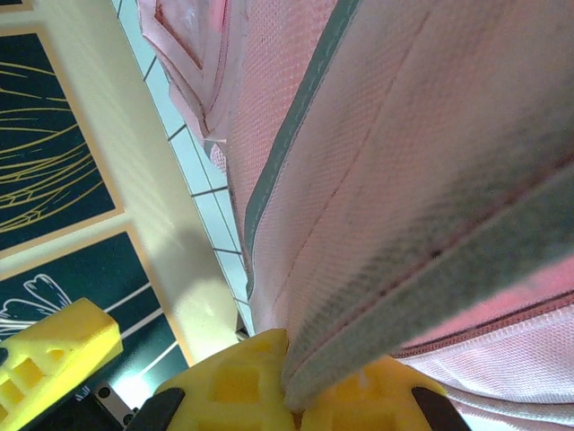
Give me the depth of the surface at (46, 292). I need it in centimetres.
57.4 centimetres

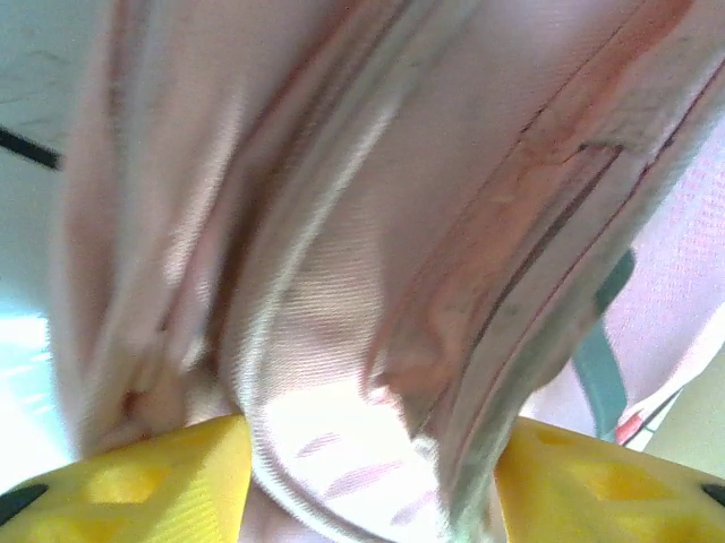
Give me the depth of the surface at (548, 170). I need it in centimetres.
8.8 centimetres

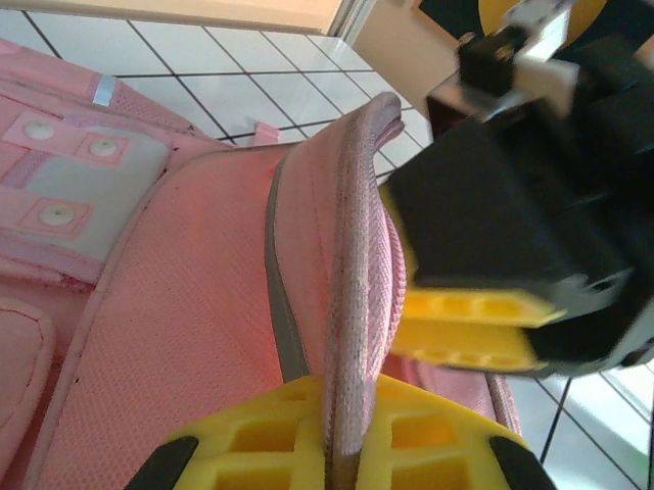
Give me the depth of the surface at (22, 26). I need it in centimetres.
36.6 centimetres

